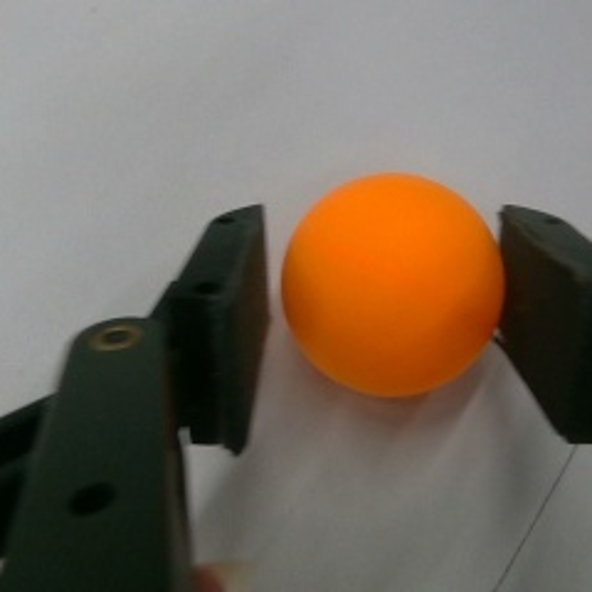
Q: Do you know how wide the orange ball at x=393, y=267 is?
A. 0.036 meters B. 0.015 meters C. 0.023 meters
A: A
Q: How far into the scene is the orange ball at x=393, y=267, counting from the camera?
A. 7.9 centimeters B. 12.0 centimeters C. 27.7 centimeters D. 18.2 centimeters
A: A
